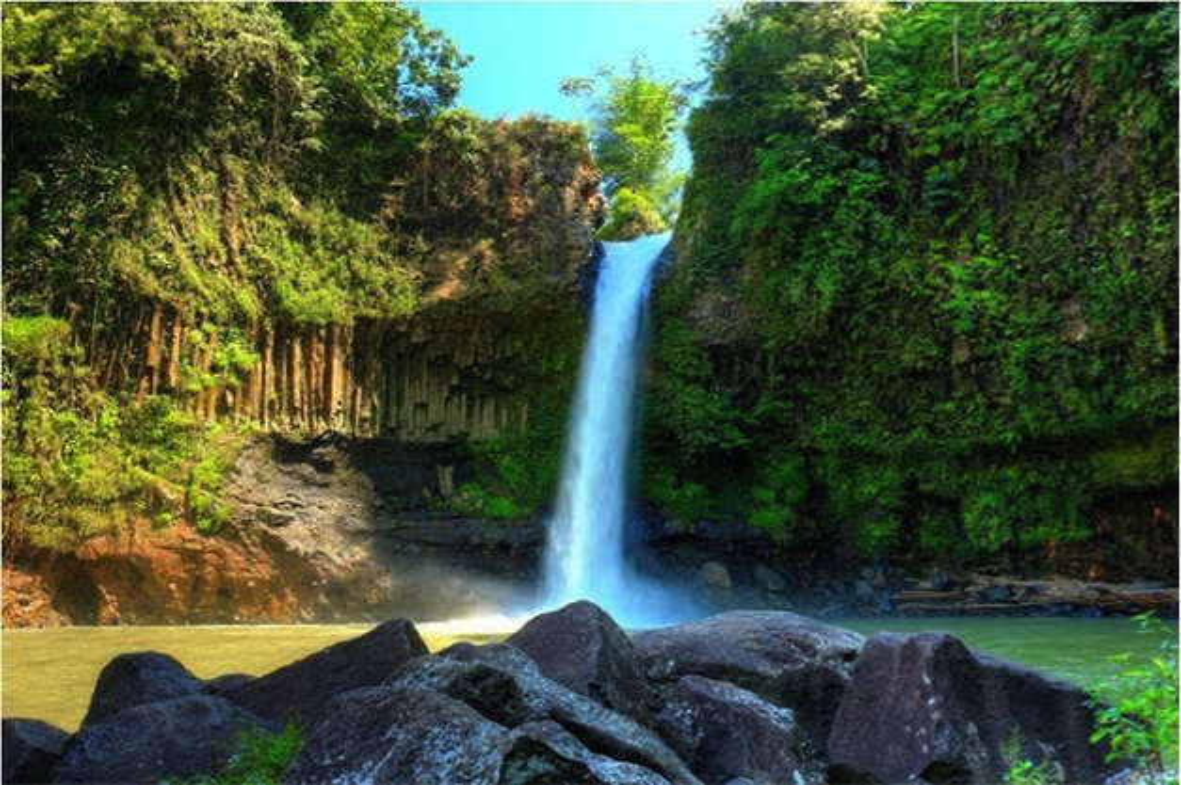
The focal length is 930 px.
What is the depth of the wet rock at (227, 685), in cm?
655.1
